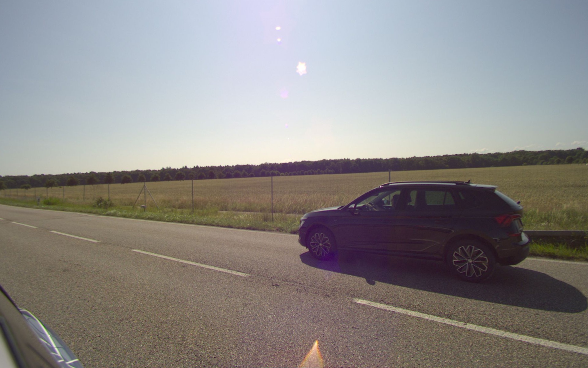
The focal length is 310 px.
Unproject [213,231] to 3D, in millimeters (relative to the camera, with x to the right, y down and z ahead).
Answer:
(-2957, 1821, 11870)

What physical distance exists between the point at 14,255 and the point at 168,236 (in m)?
4.13

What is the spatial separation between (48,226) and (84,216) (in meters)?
4.15

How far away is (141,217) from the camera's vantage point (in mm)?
16886

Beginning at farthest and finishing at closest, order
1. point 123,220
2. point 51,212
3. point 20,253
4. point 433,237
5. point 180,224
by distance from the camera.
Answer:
point 51,212 > point 123,220 > point 180,224 > point 20,253 > point 433,237

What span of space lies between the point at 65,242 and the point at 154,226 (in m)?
4.45

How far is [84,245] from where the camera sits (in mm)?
9667

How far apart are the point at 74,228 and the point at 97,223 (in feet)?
6.08

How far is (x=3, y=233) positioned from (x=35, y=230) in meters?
1.13

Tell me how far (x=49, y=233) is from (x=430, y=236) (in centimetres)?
1466

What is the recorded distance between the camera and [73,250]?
8850mm

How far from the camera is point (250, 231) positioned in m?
10.9

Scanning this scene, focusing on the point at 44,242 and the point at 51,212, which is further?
the point at 51,212

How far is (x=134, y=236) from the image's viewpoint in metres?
11.1

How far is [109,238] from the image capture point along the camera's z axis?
10804 mm

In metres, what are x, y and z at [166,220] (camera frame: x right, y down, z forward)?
(-5.94, 1.78, 14.72)

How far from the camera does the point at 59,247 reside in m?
9.27

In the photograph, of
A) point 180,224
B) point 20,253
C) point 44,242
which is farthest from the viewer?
point 180,224

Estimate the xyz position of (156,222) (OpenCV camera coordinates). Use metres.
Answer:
(-6.36, 1.83, 14.63)

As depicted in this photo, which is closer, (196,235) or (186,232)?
(196,235)

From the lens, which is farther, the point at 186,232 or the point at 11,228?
the point at 11,228

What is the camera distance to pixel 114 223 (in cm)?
1626

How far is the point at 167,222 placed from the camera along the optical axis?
1431 cm
